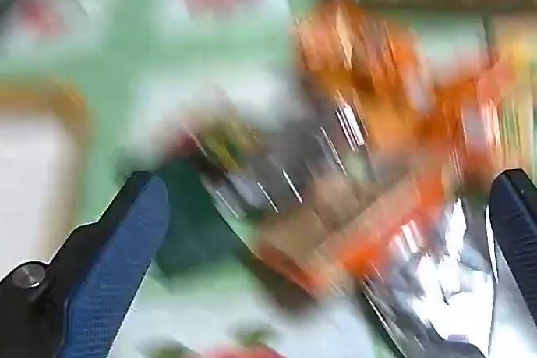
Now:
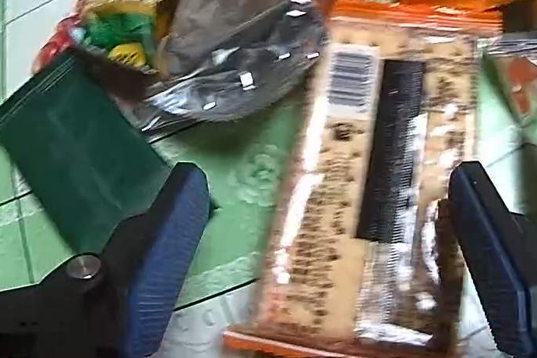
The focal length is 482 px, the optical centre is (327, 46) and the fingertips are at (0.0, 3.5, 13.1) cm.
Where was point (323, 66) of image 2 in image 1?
[334, 183]
